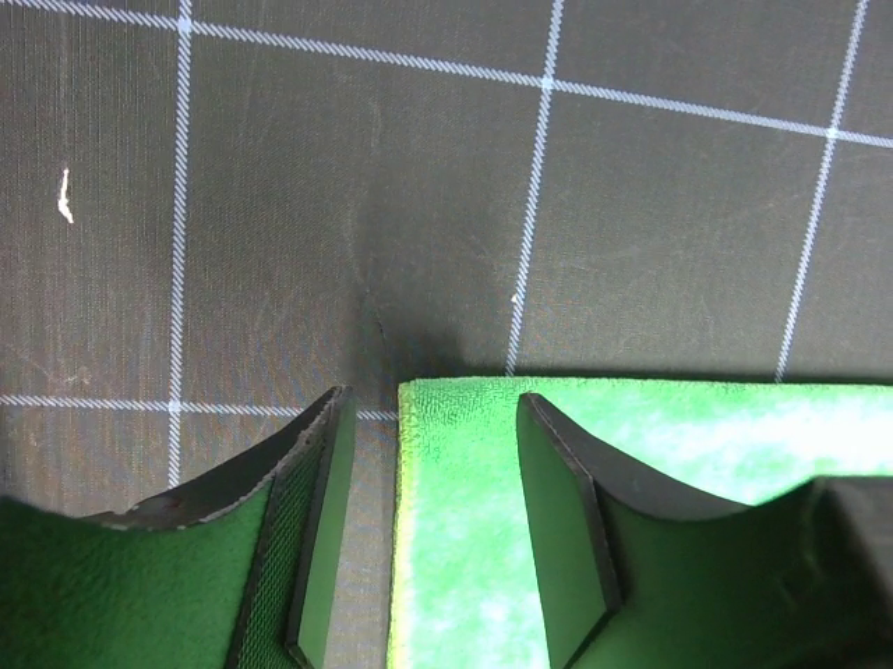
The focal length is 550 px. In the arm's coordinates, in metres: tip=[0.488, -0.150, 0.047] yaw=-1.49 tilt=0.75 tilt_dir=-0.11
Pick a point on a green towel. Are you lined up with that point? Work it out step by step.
Green towel: at (743, 442)
Going straight down, the gripper lands at: (423, 385)
Offset right in the image ≈ 0.118 m
Offset up in the image ≈ -0.028 m
Image right, in the arm's axes = (cos(yaw), sin(yaw)) = (cos(-1.49), sin(-1.49)) = (0.081, -0.997)
Image up, in the arm's axes = (-sin(yaw), cos(yaw)) = (0.997, 0.081)
Move = offset right * image right + offset up * image up = 0.118 * (0.081, -0.997) + (-0.028) * (0.997, 0.081) = (-0.018, -0.120) m
Target = tip + move = (0.488, -0.150) + (-0.018, -0.120) = (0.470, -0.270) m
Distance to move = sqrt((-0.018)^2 + (-0.120)^2) = 0.121 m
Lined up (within 0.02 m)? 0.121 >= 0.02, so no
